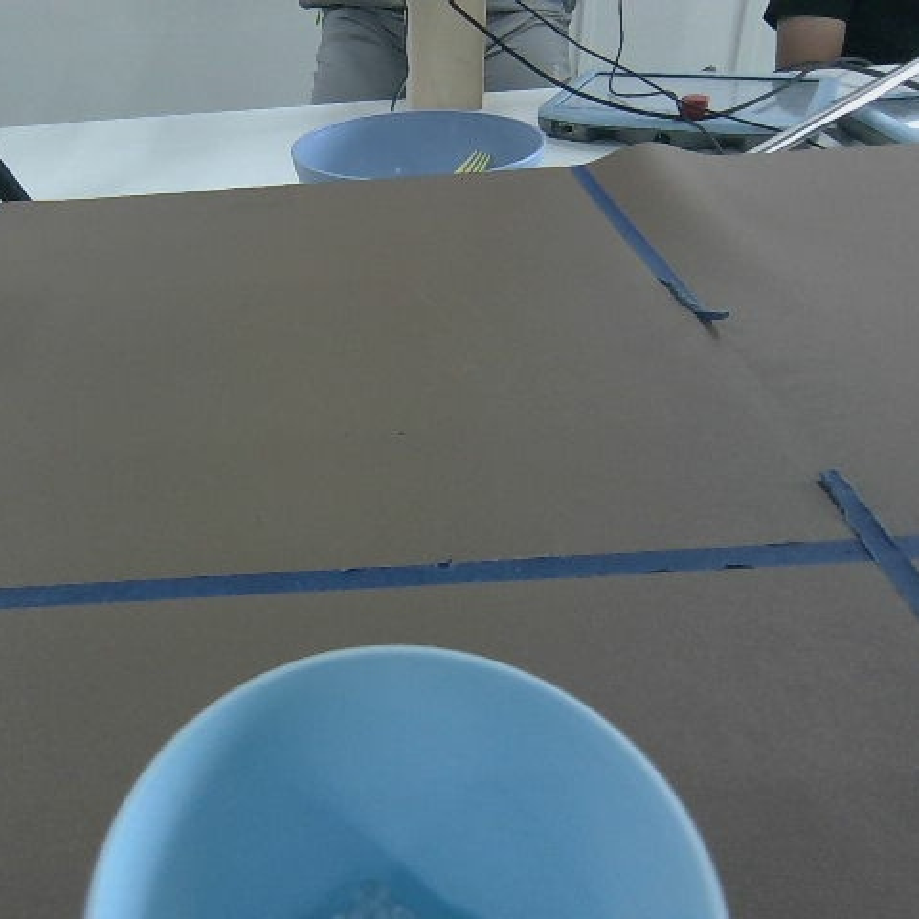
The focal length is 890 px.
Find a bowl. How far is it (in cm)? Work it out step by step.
Pixel: (425, 142)
Edges: (291, 152), (541, 134)
Apparent size = sqrt((541 - 291)**2 + (152 - 134)**2) = 251 px
True size ~ 19.8 cm
Depth = focal length * true size / apparent size = 890 * 19.8 / 251 = 70.2 cm
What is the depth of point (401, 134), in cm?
76.9
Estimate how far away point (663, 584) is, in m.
0.269
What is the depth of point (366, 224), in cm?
53.6
